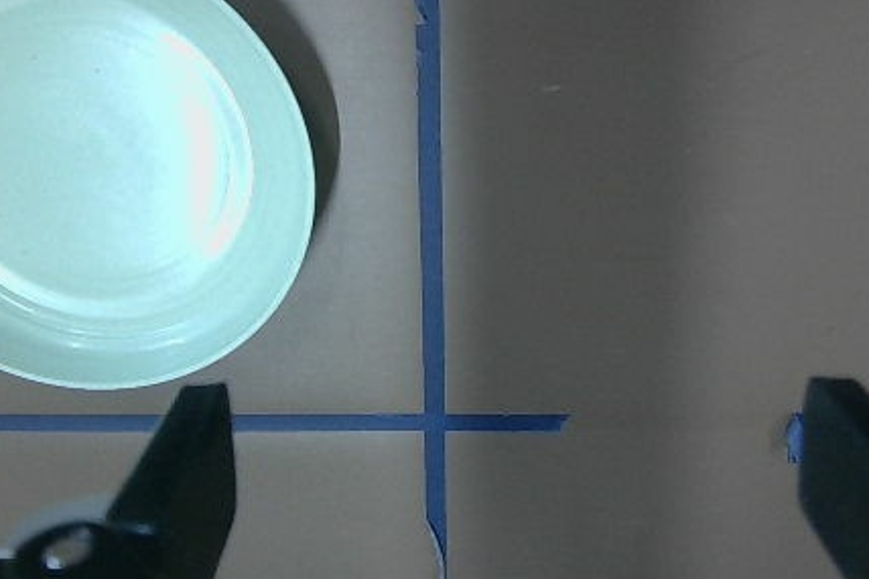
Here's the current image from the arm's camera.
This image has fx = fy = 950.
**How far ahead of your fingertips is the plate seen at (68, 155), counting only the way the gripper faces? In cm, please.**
About 23.7 cm.

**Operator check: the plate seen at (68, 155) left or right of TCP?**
Left.

